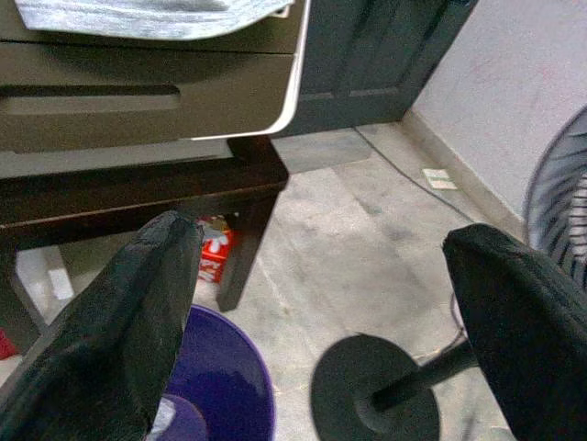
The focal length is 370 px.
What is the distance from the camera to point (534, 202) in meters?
0.346

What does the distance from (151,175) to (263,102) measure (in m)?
0.171

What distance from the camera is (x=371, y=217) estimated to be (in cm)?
113.1

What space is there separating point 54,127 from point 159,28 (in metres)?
0.125

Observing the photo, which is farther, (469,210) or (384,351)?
(469,210)

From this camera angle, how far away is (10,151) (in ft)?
0.983

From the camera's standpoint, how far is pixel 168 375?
80 mm

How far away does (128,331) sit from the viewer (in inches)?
2.34

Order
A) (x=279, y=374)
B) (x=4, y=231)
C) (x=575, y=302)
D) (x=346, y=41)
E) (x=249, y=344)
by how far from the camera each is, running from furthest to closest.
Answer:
(x=346, y=41), (x=279, y=374), (x=249, y=344), (x=4, y=231), (x=575, y=302)

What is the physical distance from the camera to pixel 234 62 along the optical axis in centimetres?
33.5

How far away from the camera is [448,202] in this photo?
1.273 m

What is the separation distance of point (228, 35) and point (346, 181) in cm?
91.3

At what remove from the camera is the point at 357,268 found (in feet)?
3.290

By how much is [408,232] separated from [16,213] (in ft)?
3.254

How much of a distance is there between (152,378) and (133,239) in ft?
0.091

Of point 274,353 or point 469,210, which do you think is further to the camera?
point 469,210

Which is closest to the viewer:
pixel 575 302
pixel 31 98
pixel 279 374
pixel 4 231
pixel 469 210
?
pixel 575 302

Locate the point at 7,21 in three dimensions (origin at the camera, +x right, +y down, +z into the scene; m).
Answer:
(-0.190, -0.131, 0.246)

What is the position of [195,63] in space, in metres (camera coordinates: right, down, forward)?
(-0.084, -0.133, 0.318)

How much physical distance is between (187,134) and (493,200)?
119.1 cm

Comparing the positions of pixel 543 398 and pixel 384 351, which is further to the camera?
pixel 384 351

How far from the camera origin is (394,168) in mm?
1313

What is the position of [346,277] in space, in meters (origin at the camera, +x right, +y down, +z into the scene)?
(0.138, 0.155, 0.979)
